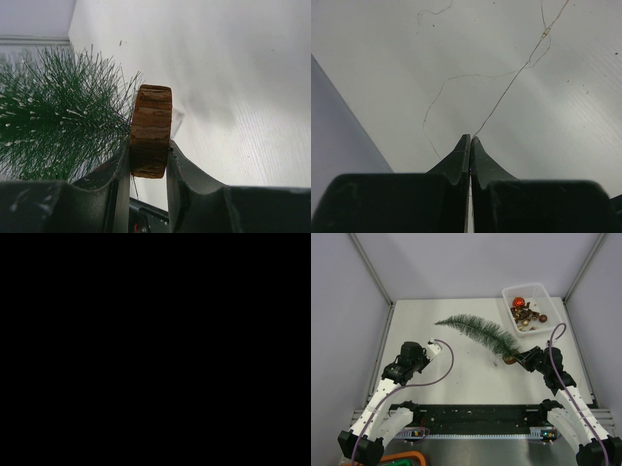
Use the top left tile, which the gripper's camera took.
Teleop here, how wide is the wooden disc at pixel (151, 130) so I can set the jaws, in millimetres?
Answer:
26 millimetres
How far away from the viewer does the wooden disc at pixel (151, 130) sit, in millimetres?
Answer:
125 millimetres
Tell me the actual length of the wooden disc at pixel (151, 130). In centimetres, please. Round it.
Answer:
7 centimetres
